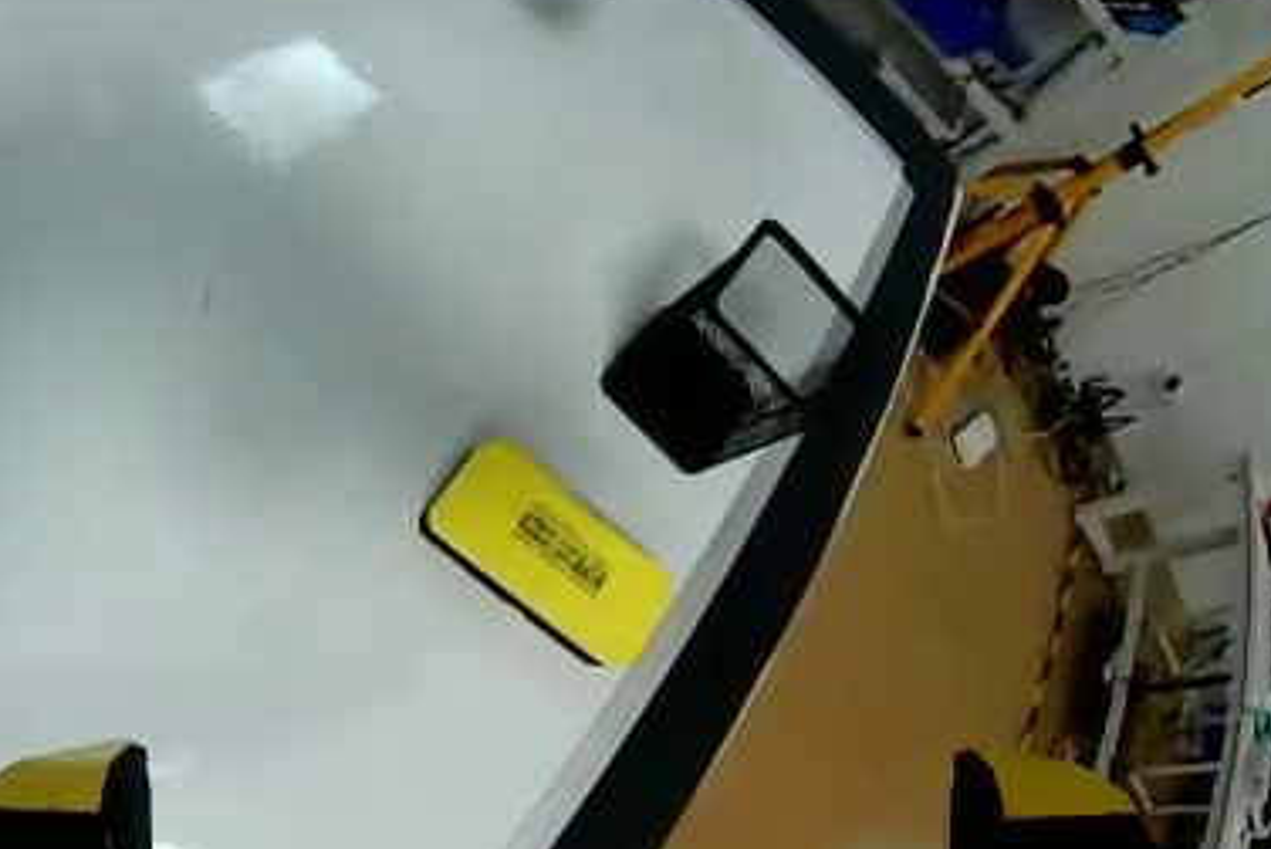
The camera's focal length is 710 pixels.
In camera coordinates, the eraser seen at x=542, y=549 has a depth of 12 in.
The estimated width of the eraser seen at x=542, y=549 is 2 in.
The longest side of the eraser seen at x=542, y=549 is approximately 4 in.
